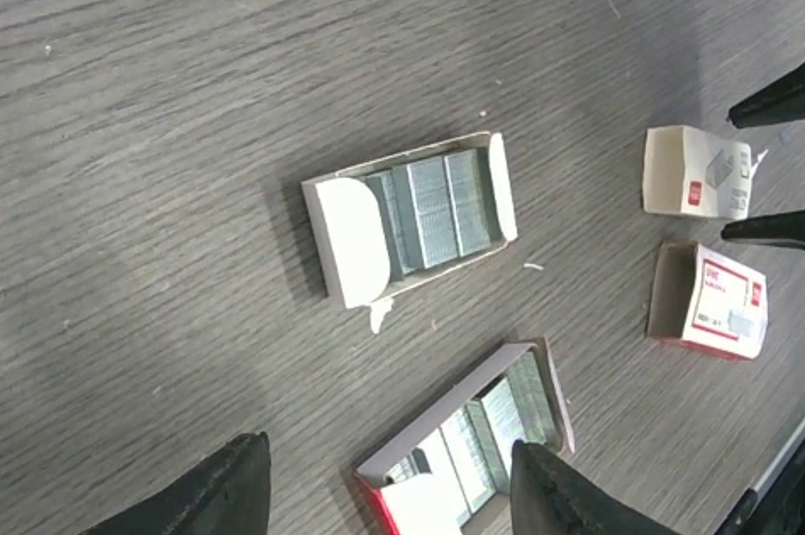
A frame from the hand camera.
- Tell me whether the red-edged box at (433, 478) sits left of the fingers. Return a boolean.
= false
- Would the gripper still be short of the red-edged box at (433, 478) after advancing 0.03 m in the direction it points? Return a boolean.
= false
